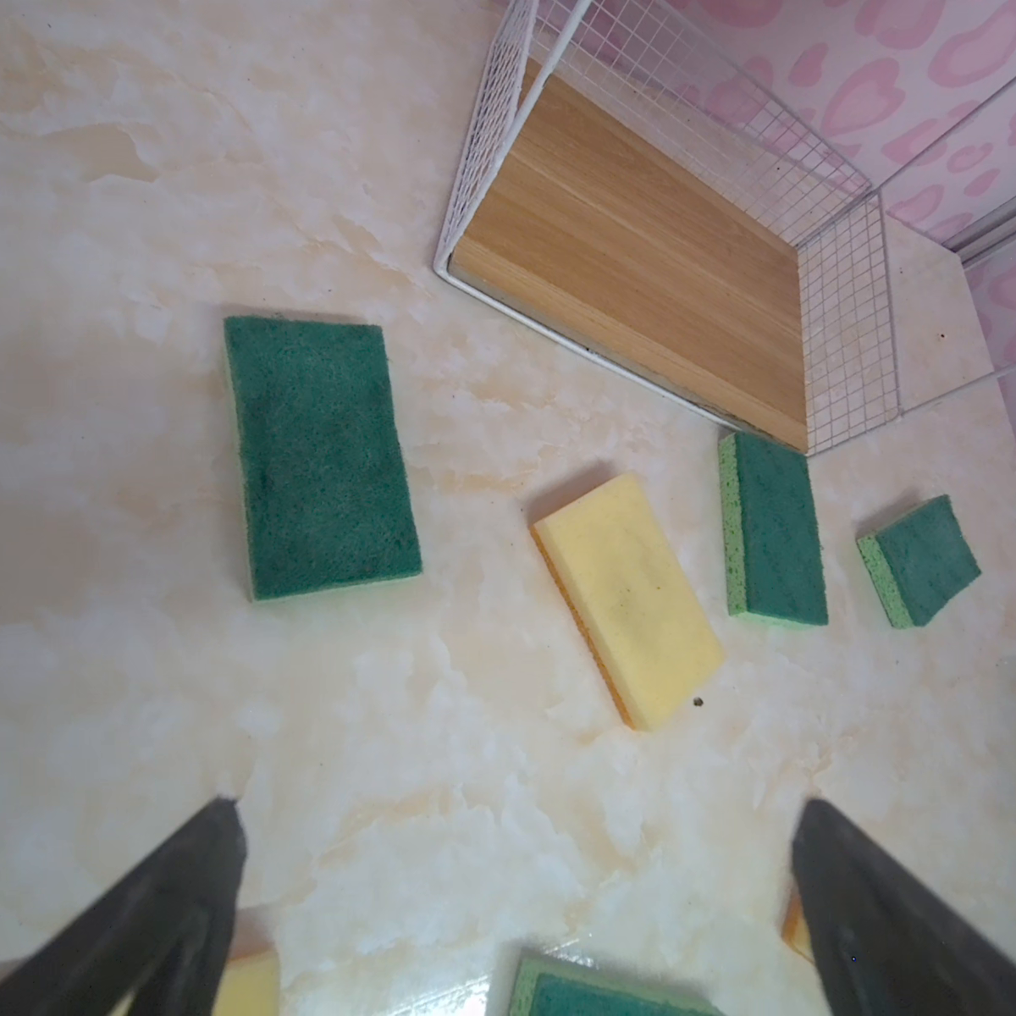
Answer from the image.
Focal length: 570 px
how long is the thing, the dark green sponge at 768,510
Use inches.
Approx. 4.6 inches.
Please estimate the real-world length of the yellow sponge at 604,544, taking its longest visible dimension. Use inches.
Approx. 4.5 inches.
